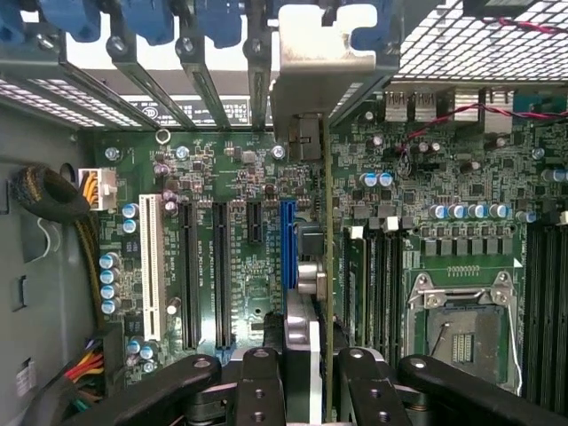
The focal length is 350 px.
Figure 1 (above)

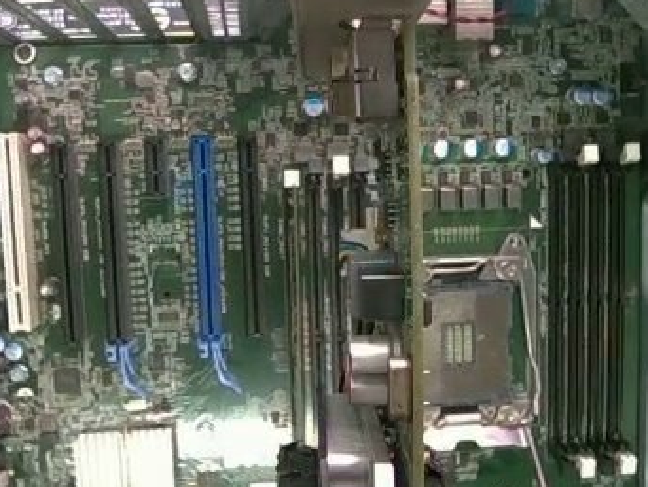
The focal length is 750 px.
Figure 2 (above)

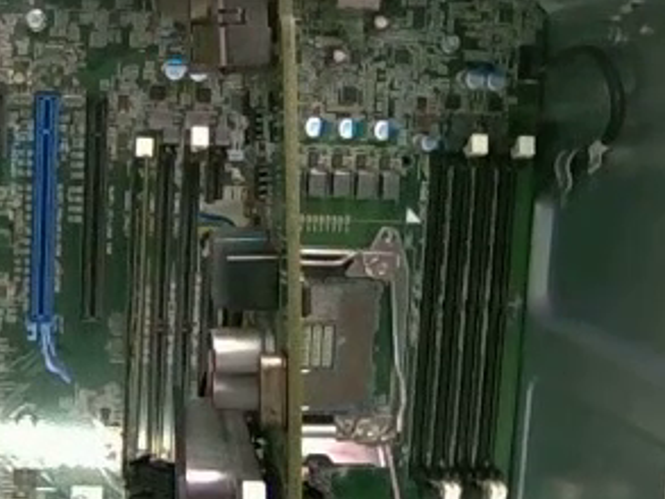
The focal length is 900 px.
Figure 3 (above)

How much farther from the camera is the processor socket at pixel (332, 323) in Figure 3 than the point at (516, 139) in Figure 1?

15.7 cm

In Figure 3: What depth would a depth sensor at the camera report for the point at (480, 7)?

38.4 cm

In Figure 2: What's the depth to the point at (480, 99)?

34.5 cm

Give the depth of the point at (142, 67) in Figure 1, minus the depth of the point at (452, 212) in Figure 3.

-28.1 cm

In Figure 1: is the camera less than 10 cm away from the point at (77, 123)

No

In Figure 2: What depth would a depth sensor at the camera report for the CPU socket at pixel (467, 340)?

35.3 cm

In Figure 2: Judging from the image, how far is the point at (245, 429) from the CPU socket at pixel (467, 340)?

11.2 cm

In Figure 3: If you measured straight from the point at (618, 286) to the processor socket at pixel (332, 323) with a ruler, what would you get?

11.1 cm

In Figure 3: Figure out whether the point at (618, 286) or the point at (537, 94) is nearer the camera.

The point at (618, 286)

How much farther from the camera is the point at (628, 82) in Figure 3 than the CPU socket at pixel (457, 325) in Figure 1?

11.0 cm

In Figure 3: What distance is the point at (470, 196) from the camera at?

39.1 cm

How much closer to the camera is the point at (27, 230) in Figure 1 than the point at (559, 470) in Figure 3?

21.9 cm

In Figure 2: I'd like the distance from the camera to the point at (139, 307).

33.9 cm

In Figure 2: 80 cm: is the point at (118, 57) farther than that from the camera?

No

